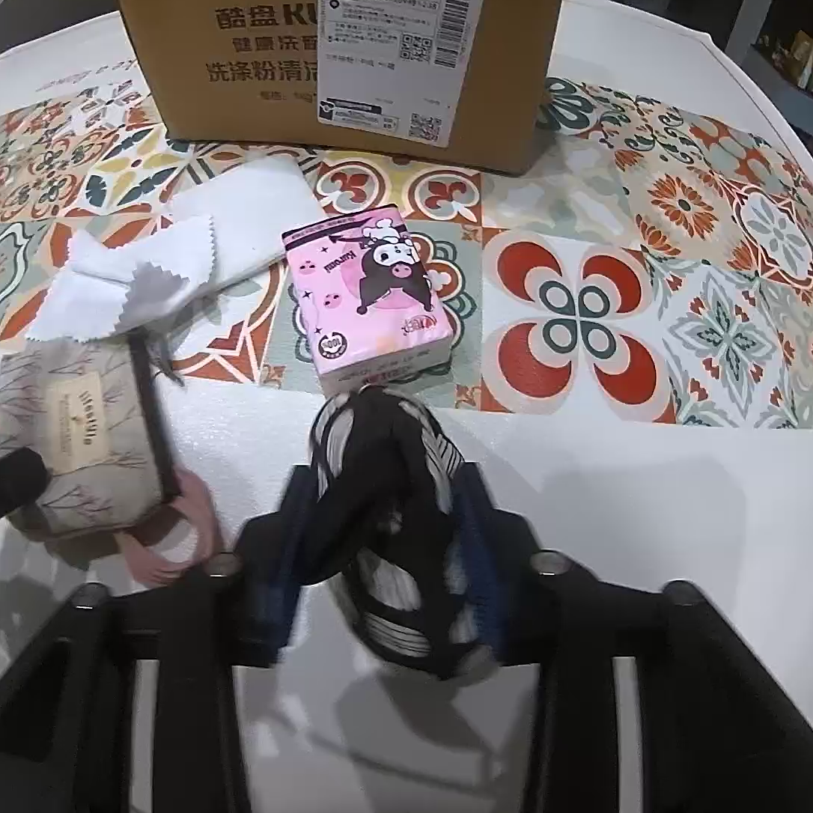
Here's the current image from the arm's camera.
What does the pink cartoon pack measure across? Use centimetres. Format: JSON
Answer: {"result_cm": 4.9}
